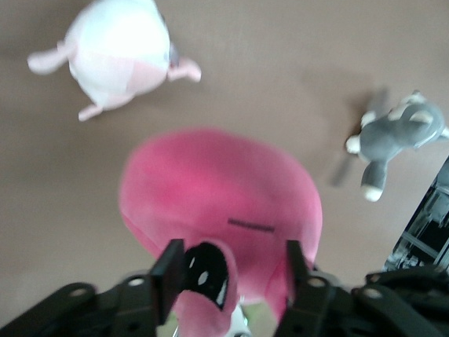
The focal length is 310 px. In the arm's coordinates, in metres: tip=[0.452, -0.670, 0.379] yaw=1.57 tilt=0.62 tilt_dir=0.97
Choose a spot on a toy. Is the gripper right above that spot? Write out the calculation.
Toy: at (228, 195)
Where the gripper would land: (226, 256)
Gap right in the picture ≈ 0.012 m
Gap up in the picture ≈ 0.025 m
Picture right, in the arm's axes = (cos(yaw), sin(yaw)) = (cos(1.57), sin(1.57)) = (0.001, 1.000)
Picture up, in the arm's axes = (-sin(yaw), cos(yaw)) = (-1.000, 0.001)
Move = gap right × picture right + gap up × picture up = 0.012 × (0.001, 1.000) + 0.025 × (-1.000, 0.001) = (-0.025, 0.012) m
New position = tip + move = (0.452, -0.670) + (-0.025, 0.012) = (0.427, -0.658) m
Distance to move = √((-0.025)² + 0.012²) = 0.028 m
Lined up (within 0.02 m)? 0.028 ≥ 0.02, so no
